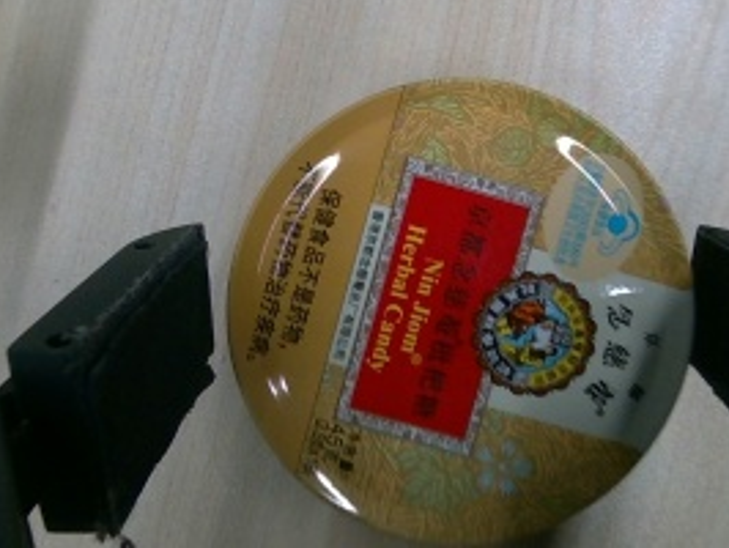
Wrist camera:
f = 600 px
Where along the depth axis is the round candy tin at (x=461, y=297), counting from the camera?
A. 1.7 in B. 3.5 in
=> B
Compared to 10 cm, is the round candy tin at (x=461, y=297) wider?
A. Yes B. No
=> B
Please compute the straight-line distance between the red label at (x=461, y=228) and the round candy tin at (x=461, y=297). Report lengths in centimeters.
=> 1.0 cm.
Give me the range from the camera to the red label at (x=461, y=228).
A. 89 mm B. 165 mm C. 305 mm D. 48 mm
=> A
